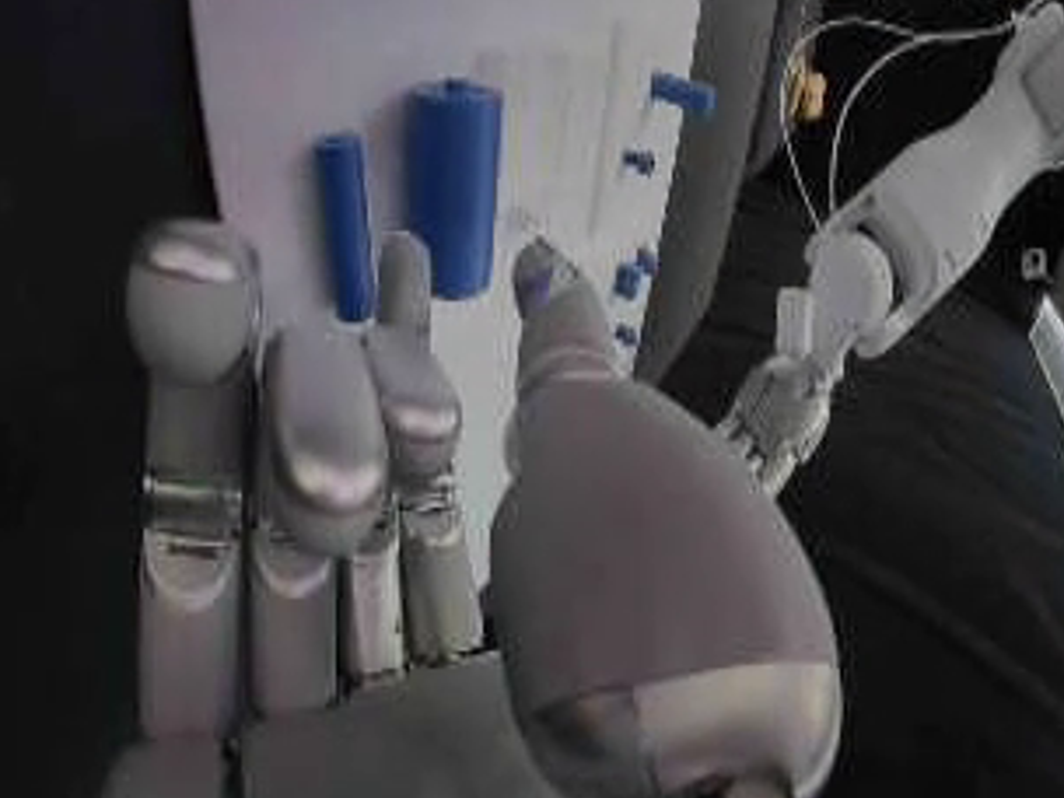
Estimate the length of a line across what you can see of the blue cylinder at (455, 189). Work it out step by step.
Real size ~ 2.9 cm
Edge pixels: (407, 187), (494, 192)
Apparent size = sqrt((494 - 407)**2 + (192 - 187)**2) = 87 px
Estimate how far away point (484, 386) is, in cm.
25.1
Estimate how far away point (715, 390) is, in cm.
137.0
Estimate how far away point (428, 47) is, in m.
0.148
